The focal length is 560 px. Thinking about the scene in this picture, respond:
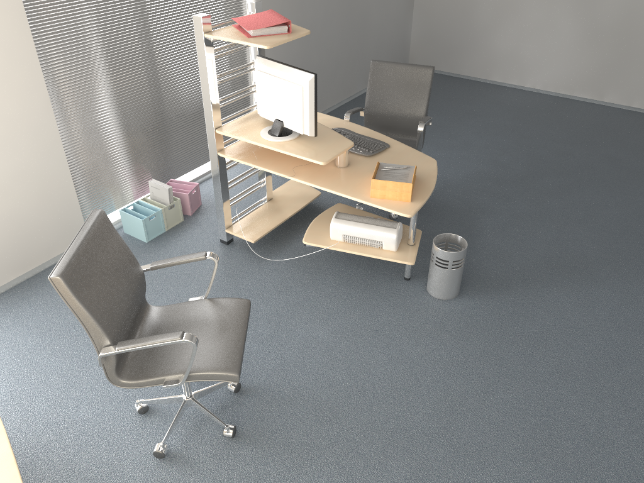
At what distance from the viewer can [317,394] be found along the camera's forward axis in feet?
9.50

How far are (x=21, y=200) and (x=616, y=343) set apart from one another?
3.70 meters

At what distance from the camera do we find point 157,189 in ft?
13.6

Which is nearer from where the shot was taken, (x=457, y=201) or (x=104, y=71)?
(x=104, y=71)

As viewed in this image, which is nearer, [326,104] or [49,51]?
[49,51]

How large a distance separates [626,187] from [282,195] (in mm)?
2931

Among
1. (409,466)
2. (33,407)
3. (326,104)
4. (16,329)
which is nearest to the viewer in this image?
(409,466)

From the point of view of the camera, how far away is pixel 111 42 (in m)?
3.76

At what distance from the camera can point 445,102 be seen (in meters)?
6.44

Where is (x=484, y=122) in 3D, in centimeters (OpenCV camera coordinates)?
(173, -127, 594)

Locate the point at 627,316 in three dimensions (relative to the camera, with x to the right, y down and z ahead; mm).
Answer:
(1864, 458, 3397)

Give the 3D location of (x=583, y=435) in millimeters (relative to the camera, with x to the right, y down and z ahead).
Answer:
(1261, 936, 2690)

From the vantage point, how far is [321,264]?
3.83 meters

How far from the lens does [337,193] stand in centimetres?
318

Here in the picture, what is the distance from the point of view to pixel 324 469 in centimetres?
254

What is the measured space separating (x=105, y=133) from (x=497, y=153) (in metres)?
3.47

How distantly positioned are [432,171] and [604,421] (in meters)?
1.63

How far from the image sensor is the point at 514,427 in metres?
2.72

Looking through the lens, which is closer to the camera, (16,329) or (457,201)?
(16,329)

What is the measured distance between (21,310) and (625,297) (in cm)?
378

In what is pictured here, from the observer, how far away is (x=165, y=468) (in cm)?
254

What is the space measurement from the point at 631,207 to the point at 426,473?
310 cm

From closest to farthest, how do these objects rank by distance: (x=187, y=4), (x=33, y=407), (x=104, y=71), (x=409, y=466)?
(x=409, y=466), (x=33, y=407), (x=104, y=71), (x=187, y=4)
